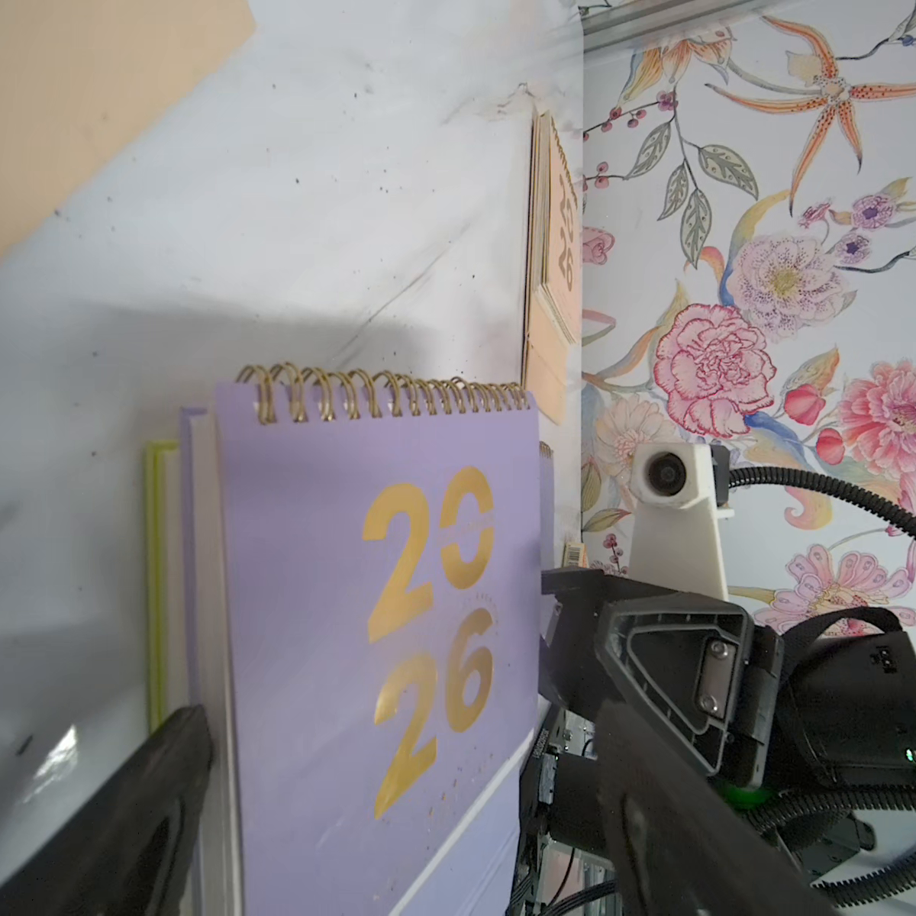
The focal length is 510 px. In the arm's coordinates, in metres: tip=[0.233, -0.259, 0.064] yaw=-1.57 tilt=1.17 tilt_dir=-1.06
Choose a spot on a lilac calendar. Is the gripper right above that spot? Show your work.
Lilac calendar: pixel (378, 513)
Going straight down, the gripper lands at: (318, 713)
Offset right in the image ≈ 0.020 m
Offset up in the image ≈ 0.036 m
Image right, in the arm's axes = (cos(yaw), sin(yaw)) = (cos(-1.57), sin(-1.57)) = (0.001, -1.000)
Image up, in the arm's axes = (-sin(yaw), cos(yaw)) = (1.000, 0.001)
Move = offset right × image right + offset up × image up = 0.020 × (0.001, -1.000) + 0.036 × (1.000, 0.001) = (0.036, -0.020) m
New position = tip + move = (0.233, -0.259) + (0.036, -0.020) = (0.269, -0.279) m
Length of the move = √(0.036² + (-0.020)²) = 0.041 m
Lined up (within 0.02 m)? 0.041 ≥ 0.02, so no
